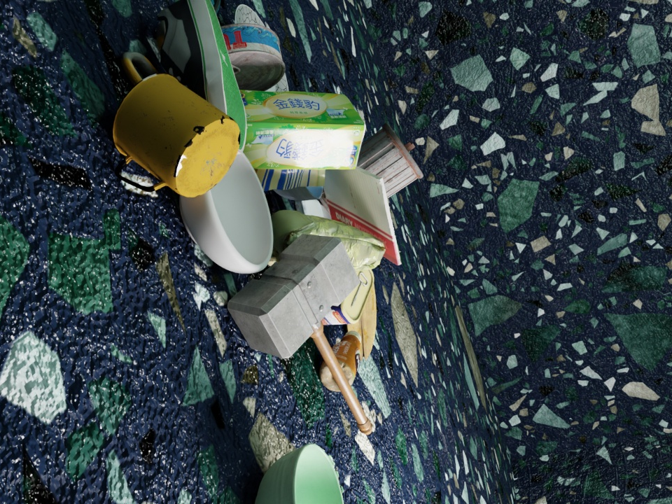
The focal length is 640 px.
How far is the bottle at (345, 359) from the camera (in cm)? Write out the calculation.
Endpoints: (349, 331), (334, 392)
True size ≈ 10.9 cm
Apparent size = sqrt((349 - 334)^2 + (392 - 331)^2) = 63 px
Depth = focal length * true size / apparent size = 640 * 10.9 / 63 = 110.7 cm
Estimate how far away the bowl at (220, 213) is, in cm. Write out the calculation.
Endpoints: (210, 189), (267, 265)
True size ≈ 11.9 cm
Apparent size = sqrt((267 - 210)^2 + (265 - 189)^2) = 95 px
Depth = focal length * true size / apparent size = 640 * 11.9 / 95 = 80.2 cm
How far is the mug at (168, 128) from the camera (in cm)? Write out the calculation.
Endpoints: (112, 135), (239, 135)
True size ≈ 13.4 cm
Apparent size = 239 - 112 = 127 px
Depth = focal length * true size / apparent size = 640 * 13.4 / 127 = 67.5 cm
